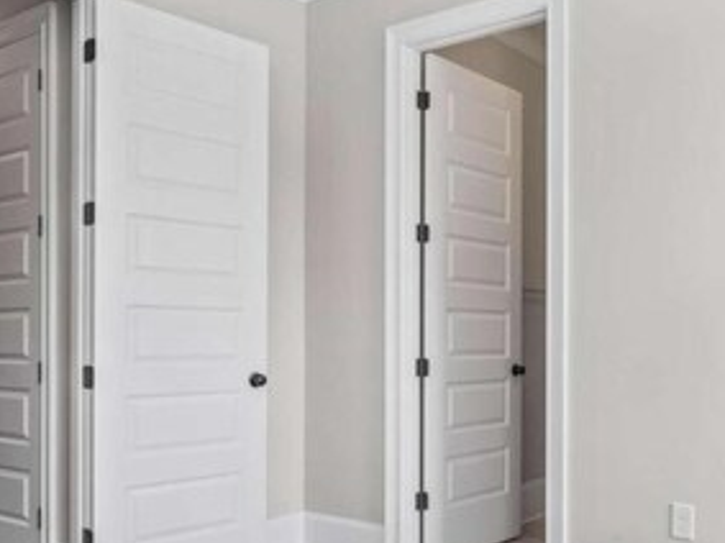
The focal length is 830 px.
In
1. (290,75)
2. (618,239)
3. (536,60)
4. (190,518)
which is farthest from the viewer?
(536,60)

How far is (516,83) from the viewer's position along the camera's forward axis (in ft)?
16.6

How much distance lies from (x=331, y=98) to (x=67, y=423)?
1863mm

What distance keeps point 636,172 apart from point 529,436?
221cm

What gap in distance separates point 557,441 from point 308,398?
143 centimetres

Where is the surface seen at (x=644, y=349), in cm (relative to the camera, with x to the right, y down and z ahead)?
(103, 28, 290)

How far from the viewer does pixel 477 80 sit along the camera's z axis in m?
4.20

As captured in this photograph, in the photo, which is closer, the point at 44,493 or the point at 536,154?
the point at 44,493

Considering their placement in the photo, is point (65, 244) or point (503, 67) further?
point (503, 67)

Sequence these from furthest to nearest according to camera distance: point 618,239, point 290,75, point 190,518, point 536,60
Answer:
point 536,60
point 290,75
point 190,518
point 618,239

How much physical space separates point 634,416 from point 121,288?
203 centimetres

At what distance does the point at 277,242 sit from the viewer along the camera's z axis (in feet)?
13.5

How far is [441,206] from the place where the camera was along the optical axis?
3.96 metres

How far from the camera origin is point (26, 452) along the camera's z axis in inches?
150

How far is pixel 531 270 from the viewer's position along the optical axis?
482 centimetres

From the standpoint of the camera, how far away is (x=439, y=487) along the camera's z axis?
12.5 feet

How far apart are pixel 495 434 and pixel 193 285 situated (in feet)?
5.36

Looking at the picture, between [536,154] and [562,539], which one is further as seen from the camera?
[536,154]

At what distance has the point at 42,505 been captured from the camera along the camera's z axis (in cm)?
369

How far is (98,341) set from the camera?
3383mm

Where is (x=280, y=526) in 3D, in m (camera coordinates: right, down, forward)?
(-0.37, 1.21, 3.96)

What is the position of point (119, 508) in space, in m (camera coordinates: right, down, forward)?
(-0.92, 0.93, 3.37)

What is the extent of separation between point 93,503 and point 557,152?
222 cm
